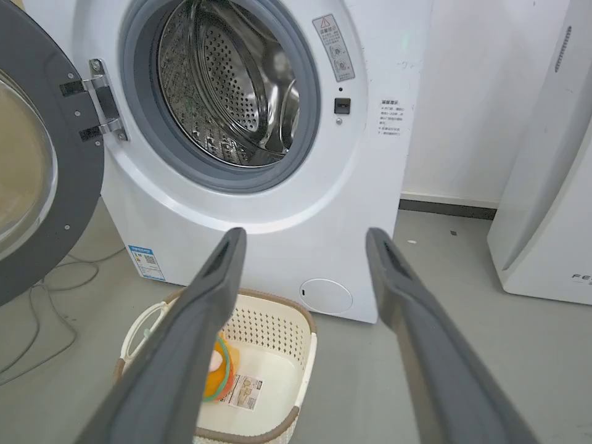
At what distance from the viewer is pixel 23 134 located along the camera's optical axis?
0.416 m

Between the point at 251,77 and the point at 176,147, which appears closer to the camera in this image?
the point at 176,147

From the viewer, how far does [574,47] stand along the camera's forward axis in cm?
49.3

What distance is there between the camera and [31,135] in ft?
1.395

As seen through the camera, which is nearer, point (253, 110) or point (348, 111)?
point (348, 111)

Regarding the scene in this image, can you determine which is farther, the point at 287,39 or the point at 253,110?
the point at 253,110

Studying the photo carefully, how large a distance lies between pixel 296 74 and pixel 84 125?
35.8cm

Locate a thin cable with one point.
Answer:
[3, 370]

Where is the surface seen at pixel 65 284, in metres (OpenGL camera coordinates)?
(-0.643, -0.174, -0.838)

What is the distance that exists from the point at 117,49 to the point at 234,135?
39.2cm

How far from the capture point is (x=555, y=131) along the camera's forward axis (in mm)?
546

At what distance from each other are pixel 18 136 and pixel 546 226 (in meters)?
0.914

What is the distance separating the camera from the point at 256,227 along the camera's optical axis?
589 millimetres

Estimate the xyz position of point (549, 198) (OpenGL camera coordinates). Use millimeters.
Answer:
(506, 48, -587)

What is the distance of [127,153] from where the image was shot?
0.585 meters

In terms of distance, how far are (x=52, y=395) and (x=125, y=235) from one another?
34.6cm

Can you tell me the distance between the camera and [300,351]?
588mm

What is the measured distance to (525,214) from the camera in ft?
2.127
